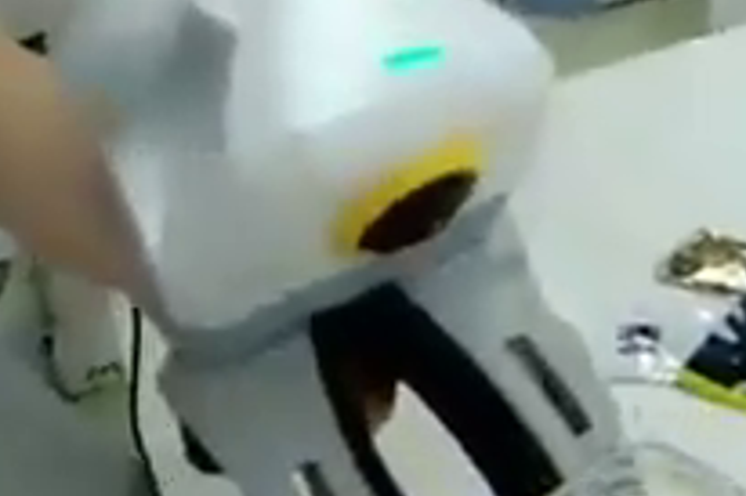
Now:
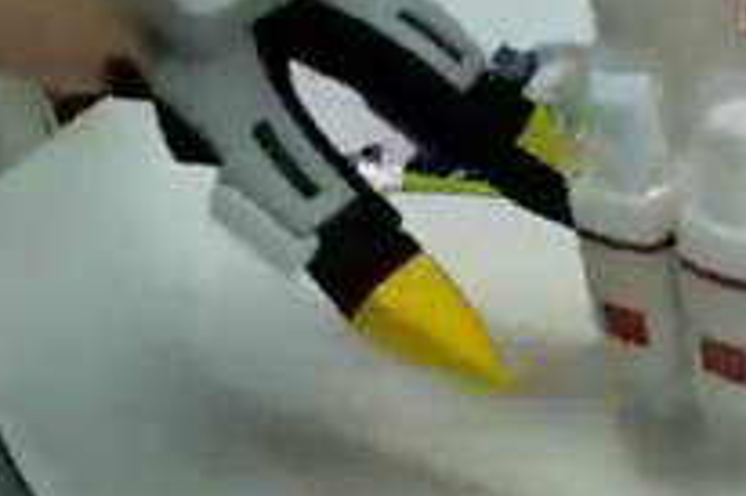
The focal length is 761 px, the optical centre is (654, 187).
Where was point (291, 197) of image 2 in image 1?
moved
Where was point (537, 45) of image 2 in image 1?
out of view
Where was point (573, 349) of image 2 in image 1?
out of view
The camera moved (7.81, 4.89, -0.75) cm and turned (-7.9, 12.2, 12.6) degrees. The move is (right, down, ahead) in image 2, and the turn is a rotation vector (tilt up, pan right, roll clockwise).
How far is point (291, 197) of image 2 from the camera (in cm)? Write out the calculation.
Match in image 1: it moved, so can't triangulate
Estimated depth ≈ 18.3 cm
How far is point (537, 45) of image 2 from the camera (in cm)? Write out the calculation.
Match in image 1: out of view, so can't triangulate
Estimated depth ≈ 47.3 cm
